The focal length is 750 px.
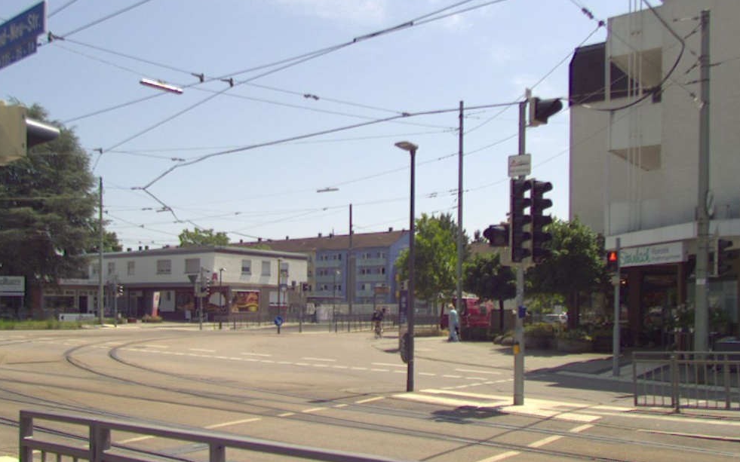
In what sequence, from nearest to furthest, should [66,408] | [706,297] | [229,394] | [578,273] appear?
[66,408], [229,394], [706,297], [578,273]

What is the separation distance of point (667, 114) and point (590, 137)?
11455 millimetres

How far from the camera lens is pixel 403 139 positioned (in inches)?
578

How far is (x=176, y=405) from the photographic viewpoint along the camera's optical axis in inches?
424

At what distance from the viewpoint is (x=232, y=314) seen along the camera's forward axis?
70.4m

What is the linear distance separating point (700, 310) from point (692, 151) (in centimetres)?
523

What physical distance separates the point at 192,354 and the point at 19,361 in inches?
226

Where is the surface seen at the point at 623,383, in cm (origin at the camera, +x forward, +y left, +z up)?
(1736, -558, -333)

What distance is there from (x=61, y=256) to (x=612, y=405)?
57.0m

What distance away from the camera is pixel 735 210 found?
21.0m

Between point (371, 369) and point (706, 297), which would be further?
point (706, 297)

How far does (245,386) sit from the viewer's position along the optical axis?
1378 centimetres

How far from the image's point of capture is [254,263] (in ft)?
242

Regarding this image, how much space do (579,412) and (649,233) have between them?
11567 millimetres

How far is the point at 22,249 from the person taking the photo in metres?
61.9

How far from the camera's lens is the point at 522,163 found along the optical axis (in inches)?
514

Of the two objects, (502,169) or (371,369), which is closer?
(502,169)

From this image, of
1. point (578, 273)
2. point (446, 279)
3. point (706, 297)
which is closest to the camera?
point (706, 297)

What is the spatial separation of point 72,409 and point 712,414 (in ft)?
30.0

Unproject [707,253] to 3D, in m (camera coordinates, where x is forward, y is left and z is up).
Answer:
(22.78, -9.46, -0.70)

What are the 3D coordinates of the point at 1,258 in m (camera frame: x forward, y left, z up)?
(61.14, 31.44, -2.18)

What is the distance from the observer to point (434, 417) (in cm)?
1052

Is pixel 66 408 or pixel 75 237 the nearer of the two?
pixel 66 408
